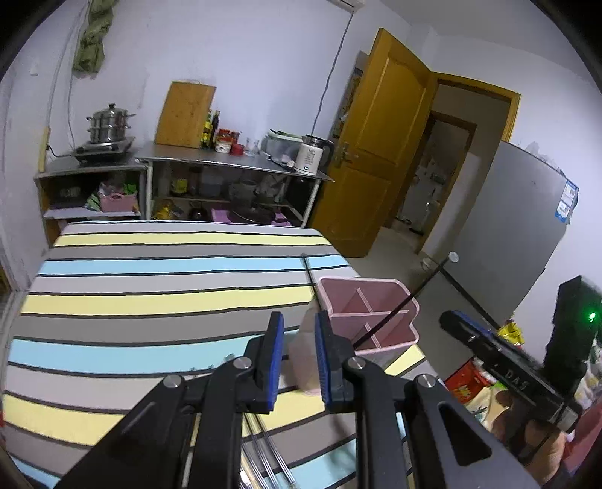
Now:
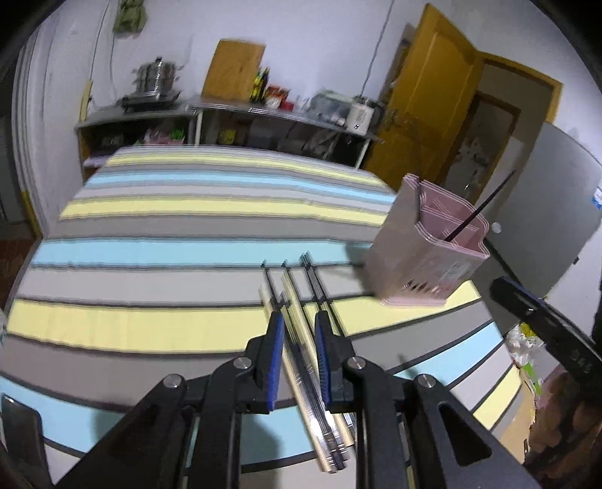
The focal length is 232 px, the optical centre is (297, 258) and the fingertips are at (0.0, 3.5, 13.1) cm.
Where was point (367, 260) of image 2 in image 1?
[291, 351]
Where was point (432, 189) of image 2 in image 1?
[353, 280]
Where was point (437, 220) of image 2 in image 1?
[355, 318]
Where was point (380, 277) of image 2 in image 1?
[304, 367]
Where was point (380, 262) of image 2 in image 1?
[306, 348]
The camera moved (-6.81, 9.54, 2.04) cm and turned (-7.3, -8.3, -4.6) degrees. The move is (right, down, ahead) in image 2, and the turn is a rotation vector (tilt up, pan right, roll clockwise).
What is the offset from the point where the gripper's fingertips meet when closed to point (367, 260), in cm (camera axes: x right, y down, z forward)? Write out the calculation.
Match in image 1: (291, 351)
Lens distortion: too large to triangulate
Depth ≈ 32.0 cm
Right of the camera ≈ 9.9 cm
Down from the camera ≈ 0.3 cm
Offset = (right, down, depth) − fingertips = (9.9, 0.3, 32.0) − (0.0, 3.5, 13.1) = (9.9, -3.2, 18.9) cm
Between the fingers? no
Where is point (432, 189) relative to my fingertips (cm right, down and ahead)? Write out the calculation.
Match in image 1: (353, 280)
Lens distortion: too large to triangulate
Depth ≈ 27.1 cm
Right of the camera ≈ 18.5 cm
Down from the camera ≈ -9.4 cm
Offset = (right, down, depth) − fingertips = (18.5, -9.4, 27.1) − (0.0, 3.5, 13.1) = (18.5, -12.9, 14.0) cm
Between the fingers? no
